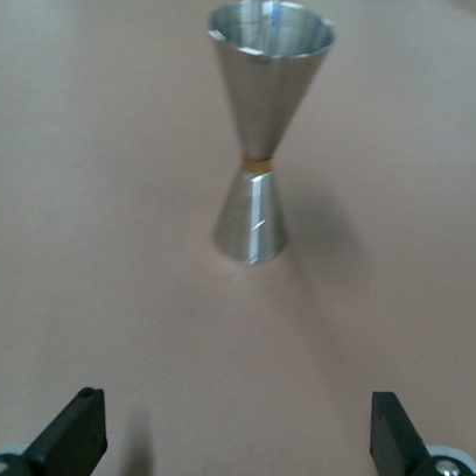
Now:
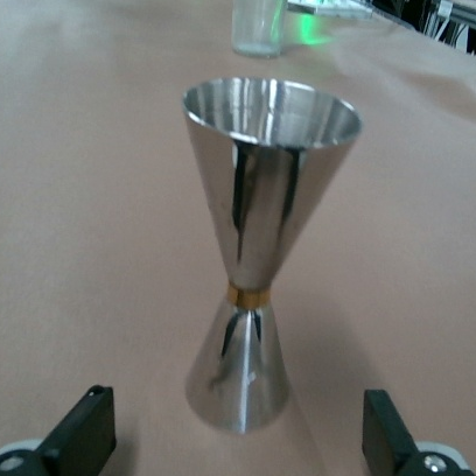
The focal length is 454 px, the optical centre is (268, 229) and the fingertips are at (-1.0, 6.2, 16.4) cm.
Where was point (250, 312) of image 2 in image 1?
[258, 175]
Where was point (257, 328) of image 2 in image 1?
[264, 188]
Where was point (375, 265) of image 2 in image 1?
[363, 148]
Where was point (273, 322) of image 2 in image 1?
[276, 184]
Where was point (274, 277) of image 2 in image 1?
[275, 150]
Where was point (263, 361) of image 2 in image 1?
[268, 212]
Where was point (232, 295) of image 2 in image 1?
[245, 164]
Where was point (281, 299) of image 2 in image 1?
[282, 166]
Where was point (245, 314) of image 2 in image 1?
[255, 177]
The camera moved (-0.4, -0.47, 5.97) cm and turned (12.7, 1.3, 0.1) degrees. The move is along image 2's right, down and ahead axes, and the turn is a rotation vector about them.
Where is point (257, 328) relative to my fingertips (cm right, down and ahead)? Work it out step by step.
Match in image 1: (264, 188)
Lens distortion: small
Corrected for the turn = (264, 188) rotated by (-12.7, -1.3, -0.1) degrees = (254, 289)
Parallax in y = 289 − 328 = -39 px
Pixels from centre = 289 − 229 = 60 px
Depth = (focal length × move down − pixels from centre × move ahead) ÷ parallax = (454 × (-0.47) − 60 × 5.97) ÷ (-39) = (-213.38 − 358.2) ÷ (-39) = -571.58 ÷ (-39) = 14.7 cm
Right of the camera = (x − centre x) × depth ÷ focal length = (257 − 268) × 14.7 ÷ 454 = -0.4 cm
Down from the camera = (y − centre y) × depth ÷ focal length = (328 − 229) × 14.7 ÷ 454 = 3.2 cm
Offset = (right, down, depth) − fingertips = (-0.4, 3.2, 14.7) − (-1.0, 6.2, 16.4) = (0.6, -3.0, -1.7) cm
Between the fingers? no
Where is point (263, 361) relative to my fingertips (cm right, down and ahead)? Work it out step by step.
Match in image 1: (268, 212)
Lens distortion: small
Corrected for the turn = (268, 212) rotated by (-12.7, -1.3, -0.1) degrees = (258, 314)
Parallax in y = 314 − 361 = -47 px
Pixels from centre = 314 − 229 = 85 px
Depth = (focal length × move down − pixels from centre × move ahead) ÷ parallax = (454 × (-0.47) − 85 × 5.97) ÷ (-47) = (-213.38 − 507.45) ÷ (-47) = -720.83 ÷ (-47) = 15.3 cm
Right of the camera = (x − centre x) × depth ÷ focal length = (263 − 268) × 15.3 ÷ 454 = -0.2 cm
Down from the camera = (y − centre y) × depth ÷ focal length = (361 − 229) × 15.3 ÷ 454 = 4.4 cm
Offset = (right, down, depth) − fingertips = (-0.2, 4.4, 15.3) − (-1.0, 6.2, 16.4) = (0.8, -1.8, -1.1) cm
Between the fingers? no
